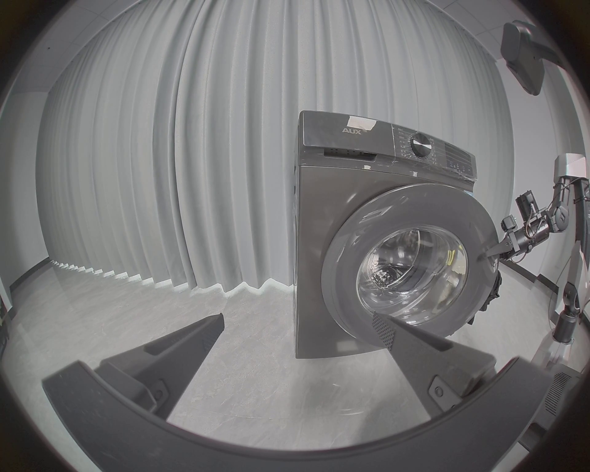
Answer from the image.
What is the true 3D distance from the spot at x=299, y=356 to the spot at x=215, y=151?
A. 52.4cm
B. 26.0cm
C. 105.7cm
C.

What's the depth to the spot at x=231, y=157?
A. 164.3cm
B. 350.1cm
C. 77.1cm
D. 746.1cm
C.

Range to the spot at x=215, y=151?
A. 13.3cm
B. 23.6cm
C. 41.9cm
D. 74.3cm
D.

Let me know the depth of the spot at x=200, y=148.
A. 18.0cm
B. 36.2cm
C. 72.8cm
C.

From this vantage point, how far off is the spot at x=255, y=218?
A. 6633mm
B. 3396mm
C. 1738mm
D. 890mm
D.

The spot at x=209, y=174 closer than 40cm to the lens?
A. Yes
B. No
B.

